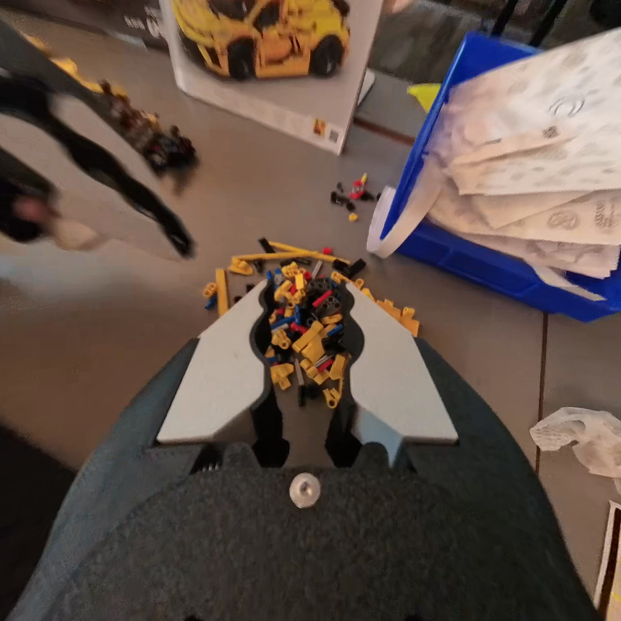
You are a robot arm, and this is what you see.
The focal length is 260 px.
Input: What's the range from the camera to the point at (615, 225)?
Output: 20.3 cm
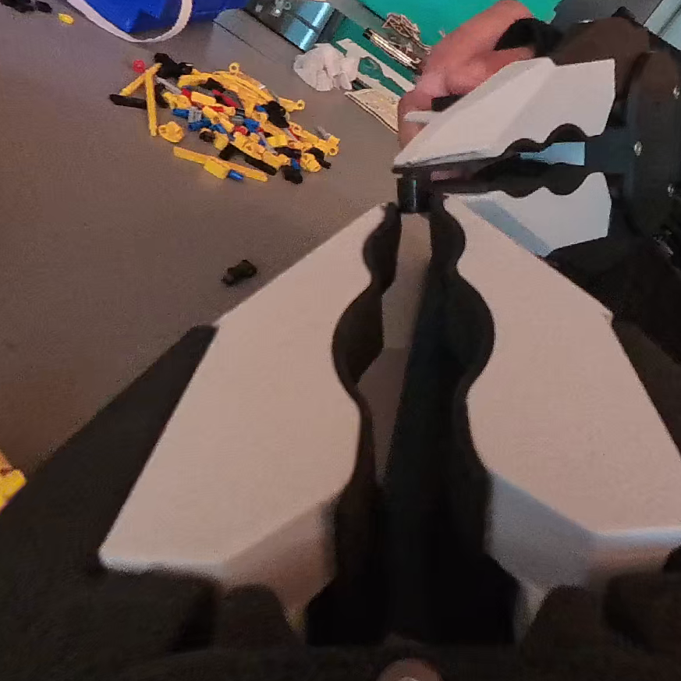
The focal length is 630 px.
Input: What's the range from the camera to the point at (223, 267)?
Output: 34.2 cm
